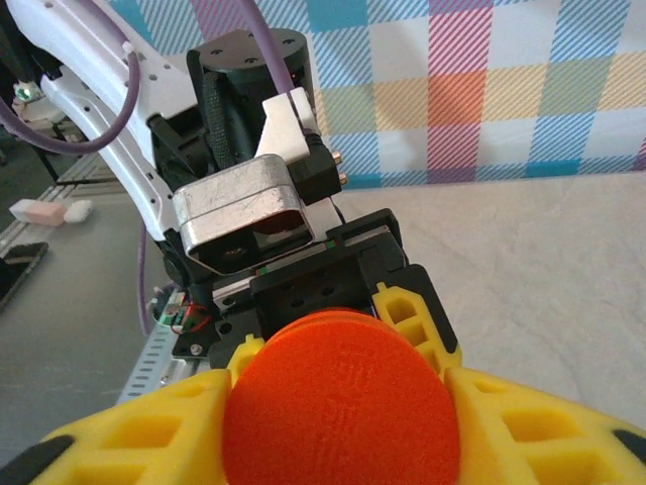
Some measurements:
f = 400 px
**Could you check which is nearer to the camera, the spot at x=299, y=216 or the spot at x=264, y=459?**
The spot at x=264, y=459.

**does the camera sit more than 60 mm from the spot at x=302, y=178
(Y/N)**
Y.

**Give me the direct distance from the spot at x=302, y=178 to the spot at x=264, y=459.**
~90 mm.

